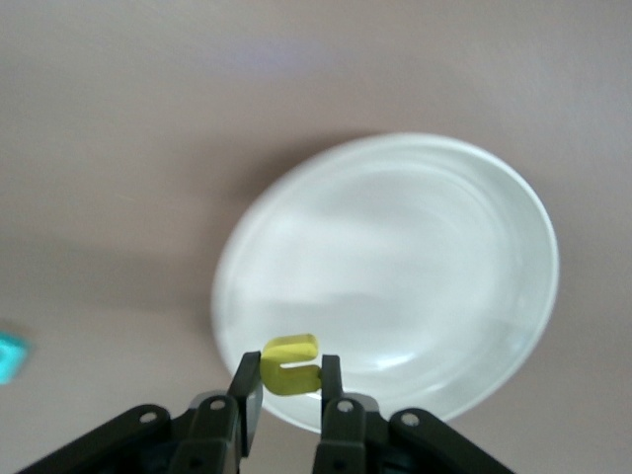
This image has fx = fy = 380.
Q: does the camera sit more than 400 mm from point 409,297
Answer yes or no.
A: no
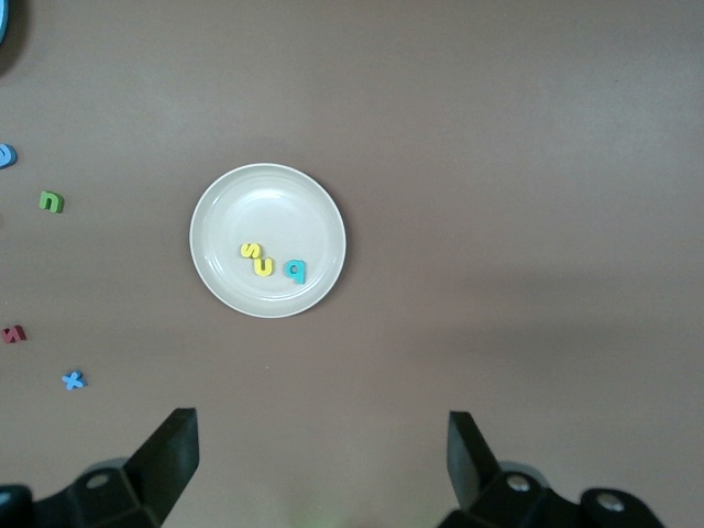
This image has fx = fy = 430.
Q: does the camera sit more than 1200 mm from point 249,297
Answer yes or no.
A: no
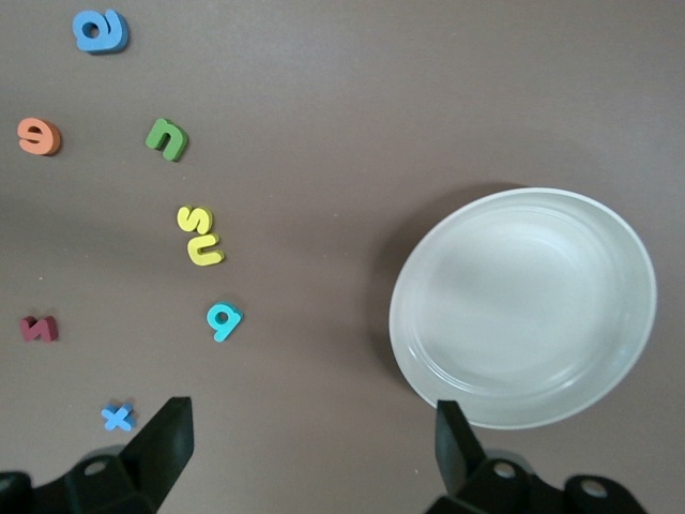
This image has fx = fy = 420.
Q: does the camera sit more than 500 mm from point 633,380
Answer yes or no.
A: no
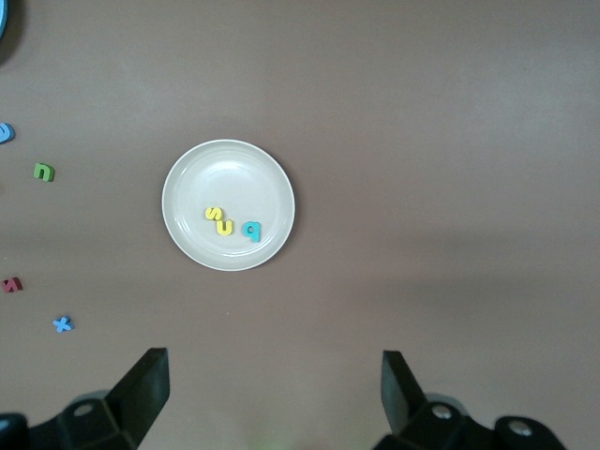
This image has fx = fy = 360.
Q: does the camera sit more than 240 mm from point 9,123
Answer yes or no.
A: yes
